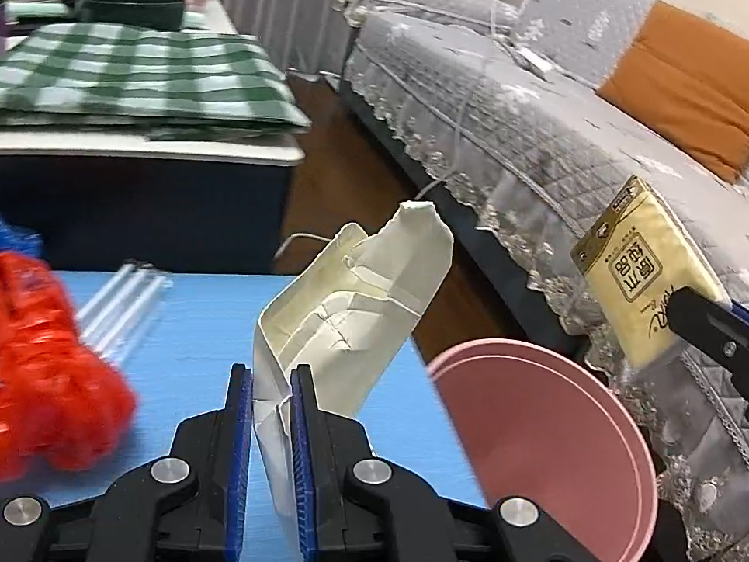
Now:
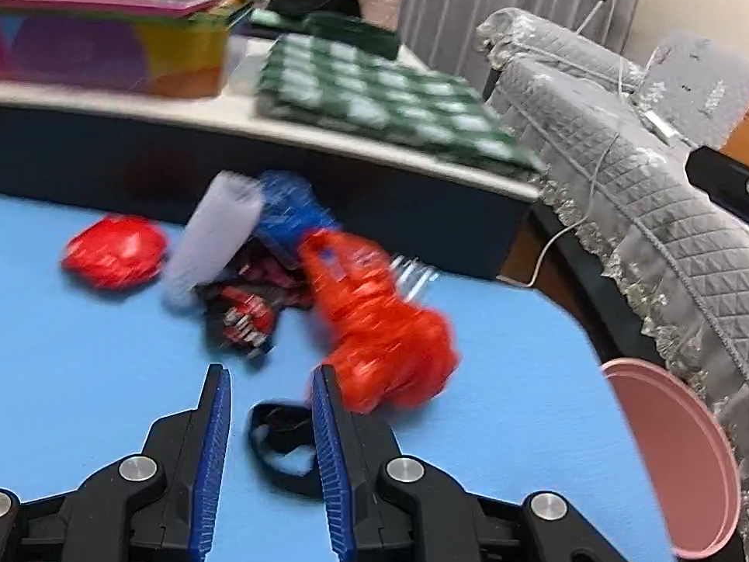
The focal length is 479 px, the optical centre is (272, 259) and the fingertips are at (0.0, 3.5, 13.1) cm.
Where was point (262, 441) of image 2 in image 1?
out of view
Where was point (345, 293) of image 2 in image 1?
[7, 328]
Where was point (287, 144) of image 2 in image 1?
out of view
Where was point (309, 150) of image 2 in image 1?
out of view
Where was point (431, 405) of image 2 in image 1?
[122, 453]
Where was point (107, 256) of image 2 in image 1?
out of view
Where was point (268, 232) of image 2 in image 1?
out of view
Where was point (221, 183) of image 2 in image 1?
out of view
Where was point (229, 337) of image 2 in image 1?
out of view
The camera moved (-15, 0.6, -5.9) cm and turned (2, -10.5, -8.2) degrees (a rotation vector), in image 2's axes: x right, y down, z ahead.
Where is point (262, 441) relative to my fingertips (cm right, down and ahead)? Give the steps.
In image 1: out of view, so can't triangulate
Depth: about 23.6 cm
Right of the camera: about -0.5 cm
Down from the camera: about 9.4 cm
Offset = (right, down, depth) - fingertips = (-0.5, 9.4, 23.6) - (0.0, 3.5, 13.1) = (-0.5, 5.9, 10.5) cm
Is that point where the fingertips would close? no
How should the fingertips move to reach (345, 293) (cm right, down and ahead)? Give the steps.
In image 1: (7, 328)
Lens distortion: too large to triangulate
Depth: about 30.5 cm
Right of the camera = (x - centre x) * depth / focal length = (345 - 272) * 30.5 / 479 = 4.6 cm
Down from the camera = (y - centre y) * depth / focal length = (293 - 259) * 30.5 / 479 = 2.2 cm
Offset = (right, down, depth) - fingertips = (4.6, 2.2, 30.5) - (0.0, 3.5, 13.1) = (4.6, -1.3, 17.4) cm
Is that point where the fingertips would close? no
